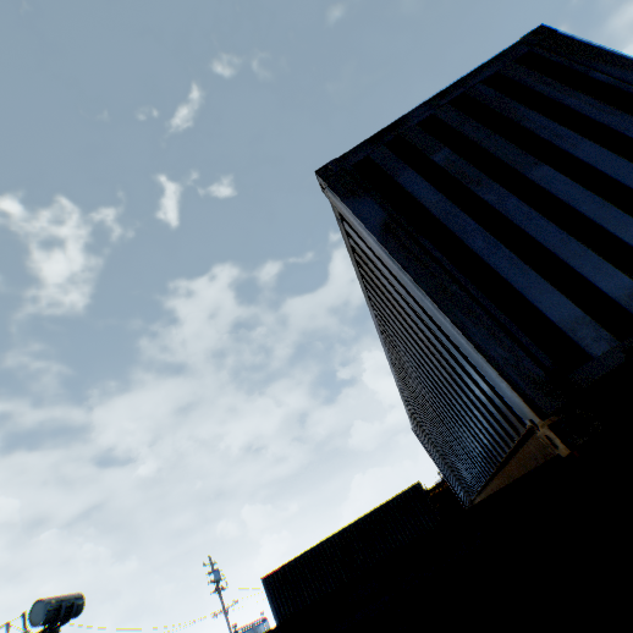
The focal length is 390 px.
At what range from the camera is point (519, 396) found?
2439 mm

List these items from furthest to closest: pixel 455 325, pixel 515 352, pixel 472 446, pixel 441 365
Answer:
pixel 472 446 > pixel 441 365 > pixel 455 325 > pixel 515 352

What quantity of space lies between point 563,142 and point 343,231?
2125 mm

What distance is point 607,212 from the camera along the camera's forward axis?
2.82m

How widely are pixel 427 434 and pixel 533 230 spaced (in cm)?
840

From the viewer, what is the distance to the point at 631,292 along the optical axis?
2551 millimetres

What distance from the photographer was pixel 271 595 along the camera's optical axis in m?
25.7

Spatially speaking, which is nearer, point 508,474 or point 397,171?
point 397,171

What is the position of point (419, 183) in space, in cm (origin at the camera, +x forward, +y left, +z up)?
(339, -88, 115)

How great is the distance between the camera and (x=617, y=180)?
291cm

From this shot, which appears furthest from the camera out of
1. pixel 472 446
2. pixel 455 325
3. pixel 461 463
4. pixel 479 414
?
pixel 461 463

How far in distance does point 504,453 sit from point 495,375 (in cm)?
175

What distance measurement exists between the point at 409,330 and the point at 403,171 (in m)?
1.77

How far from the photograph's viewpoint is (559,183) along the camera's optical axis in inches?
119

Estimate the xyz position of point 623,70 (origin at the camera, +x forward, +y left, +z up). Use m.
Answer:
(3.31, -2.50, 2.02)

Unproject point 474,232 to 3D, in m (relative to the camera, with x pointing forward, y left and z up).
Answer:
(3.03, -1.19, 0.64)

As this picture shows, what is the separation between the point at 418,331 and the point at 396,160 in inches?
67.1

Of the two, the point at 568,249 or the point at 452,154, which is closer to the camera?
the point at 568,249

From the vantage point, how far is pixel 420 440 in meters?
13.8

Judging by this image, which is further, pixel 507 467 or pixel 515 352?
pixel 507 467

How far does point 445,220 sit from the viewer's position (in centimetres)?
315

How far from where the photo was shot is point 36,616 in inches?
530

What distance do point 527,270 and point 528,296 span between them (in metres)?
0.20
